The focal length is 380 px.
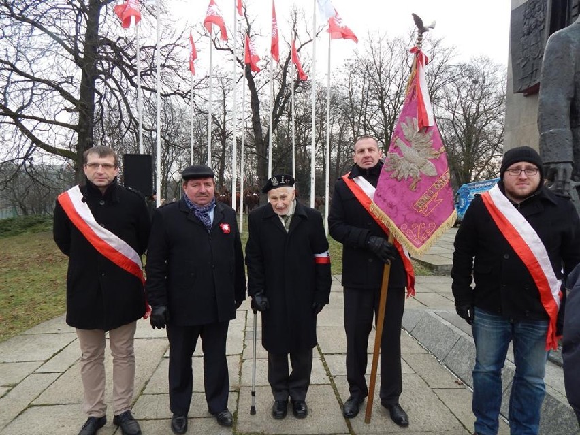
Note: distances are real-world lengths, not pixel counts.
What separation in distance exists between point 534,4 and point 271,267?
4.74 m

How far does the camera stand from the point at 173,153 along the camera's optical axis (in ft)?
96.2

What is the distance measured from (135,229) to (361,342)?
1906mm

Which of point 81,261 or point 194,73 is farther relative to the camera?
point 194,73

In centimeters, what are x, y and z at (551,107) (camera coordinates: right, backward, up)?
(188, -273, 79)

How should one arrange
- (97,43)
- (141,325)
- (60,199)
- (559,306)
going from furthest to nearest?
(97,43), (141,325), (60,199), (559,306)

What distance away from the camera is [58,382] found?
353 centimetres

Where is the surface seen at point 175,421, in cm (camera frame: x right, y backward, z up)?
(-82, -275, -147)

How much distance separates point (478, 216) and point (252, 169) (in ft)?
111

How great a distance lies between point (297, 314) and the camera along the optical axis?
2.83m

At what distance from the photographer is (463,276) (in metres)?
2.48

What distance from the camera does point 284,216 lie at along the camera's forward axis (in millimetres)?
2914

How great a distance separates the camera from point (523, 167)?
2189mm

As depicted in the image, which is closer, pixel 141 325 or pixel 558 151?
pixel 558 151

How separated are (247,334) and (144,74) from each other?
1155 centimetres

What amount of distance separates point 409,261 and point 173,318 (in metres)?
1.76

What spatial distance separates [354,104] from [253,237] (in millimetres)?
24889

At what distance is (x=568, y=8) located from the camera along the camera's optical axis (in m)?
3.47

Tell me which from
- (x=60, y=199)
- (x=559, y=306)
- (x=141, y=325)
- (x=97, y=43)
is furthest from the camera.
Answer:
(x=97, y=43)

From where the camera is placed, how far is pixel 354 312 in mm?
2879

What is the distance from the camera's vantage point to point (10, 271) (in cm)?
951

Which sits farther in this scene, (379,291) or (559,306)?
(379,291)

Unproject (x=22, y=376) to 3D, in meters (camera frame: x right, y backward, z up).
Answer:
(-2.59, -3.68, -1.54)
